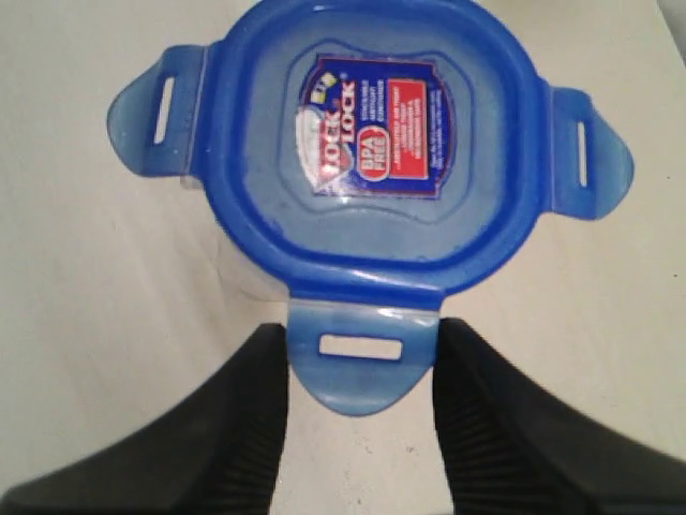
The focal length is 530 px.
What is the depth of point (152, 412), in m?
0.26
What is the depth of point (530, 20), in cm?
35.4
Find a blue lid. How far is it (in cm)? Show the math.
Location: (379, 147)
Endpoints: (248, 255), (504, 29)
Size in pixels = sqrt((504 - 248)**2 + (255 - 29)**2) = 341 px
Physical size ~ 8.5 cm
Depth = focal length * physical size / size in pixels = 530 * 8.5 / 341 = 13.2 cm
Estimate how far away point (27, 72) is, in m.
0.27
